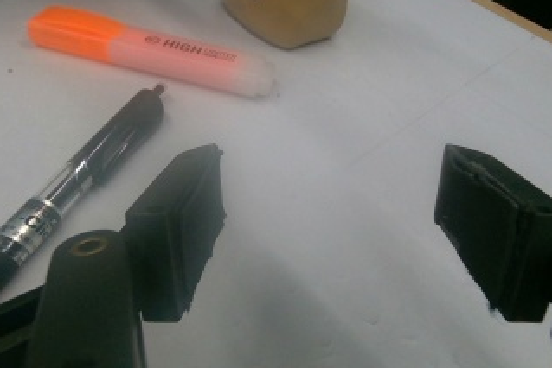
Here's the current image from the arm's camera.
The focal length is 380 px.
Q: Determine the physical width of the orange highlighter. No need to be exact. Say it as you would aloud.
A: Two centimetres
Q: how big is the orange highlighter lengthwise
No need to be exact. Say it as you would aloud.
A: Twelve centimetres
